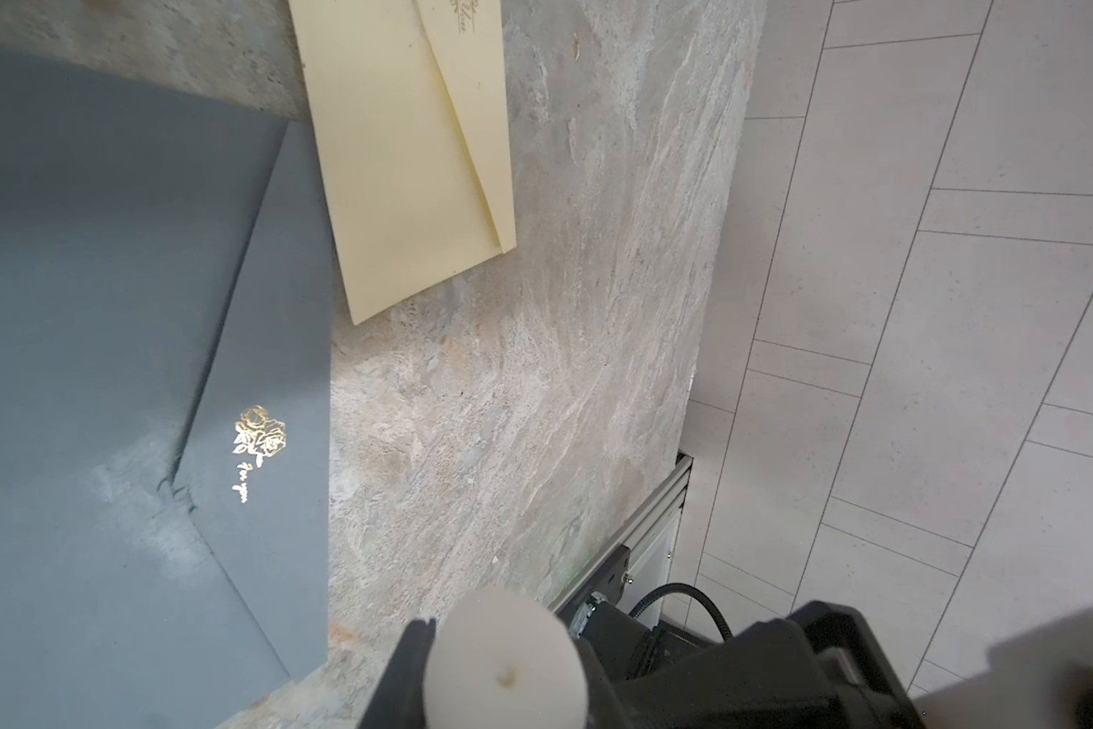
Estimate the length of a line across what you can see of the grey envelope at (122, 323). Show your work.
Real size ≈ 21.8 cm
Endpoints: (67, 66), (209, 728)
Size in pixels = sqrt((209 - 67)^2 + (728 - 66)^2) = 677 px
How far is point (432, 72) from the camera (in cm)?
19.6
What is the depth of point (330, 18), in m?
0.16
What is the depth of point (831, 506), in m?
0.60
